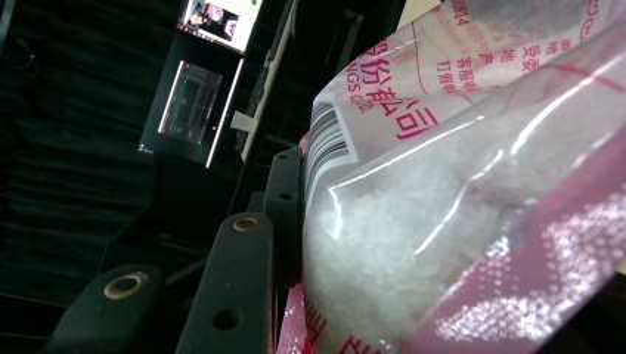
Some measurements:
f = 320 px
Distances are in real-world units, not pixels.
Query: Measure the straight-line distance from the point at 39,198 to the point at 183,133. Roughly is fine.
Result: About 1.1 metres.
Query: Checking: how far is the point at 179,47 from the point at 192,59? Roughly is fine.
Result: About 0.1 metres.
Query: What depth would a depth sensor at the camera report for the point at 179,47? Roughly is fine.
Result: About 1.8 metres.
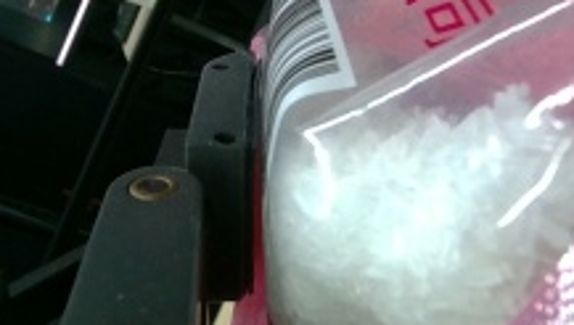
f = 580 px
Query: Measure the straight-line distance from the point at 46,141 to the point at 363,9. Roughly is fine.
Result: About 2.0 metres.
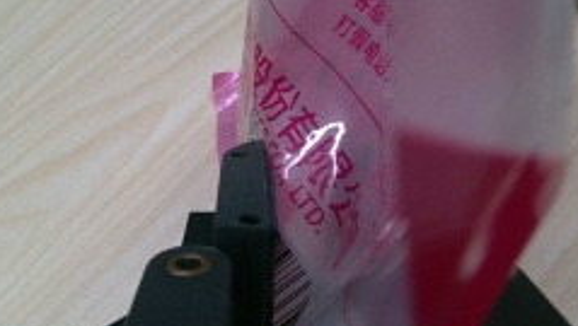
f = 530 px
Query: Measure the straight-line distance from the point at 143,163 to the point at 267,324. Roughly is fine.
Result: About 0.1 metres.
